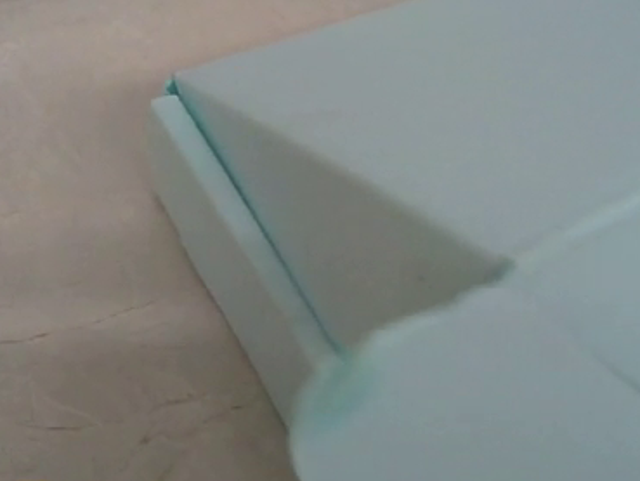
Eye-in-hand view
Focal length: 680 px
> How far away from the viewer does the spot at (177, 391) sit? Give it in centimeters.
16.1
> Estimate how far from the lens the spot at (11, 150) is. Give it in centimeters.
18.0
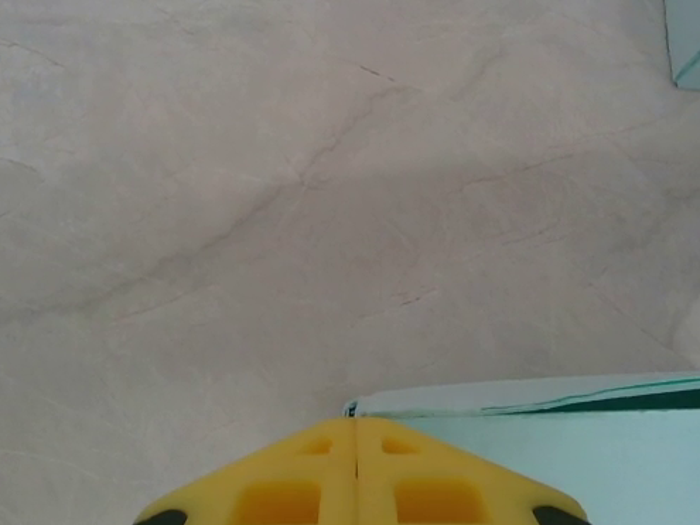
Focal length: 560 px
> How far away from the viewer does the spot at (354, 85) sit? Give it in centimeters.
26.6
> Estimate how far from the lens the spot at (293, 300) is. Give it in centimeters.
23.7
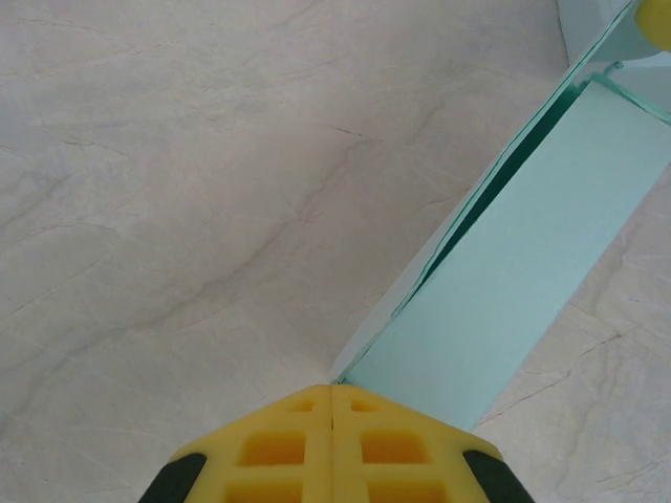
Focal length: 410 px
> How far away from the viewer does the spot at (126, 30) sit? Give it in centimeters.
31.3
> Estimate how far from the lens the spot at (203, 24) is. Give it in centimeters.
31.0
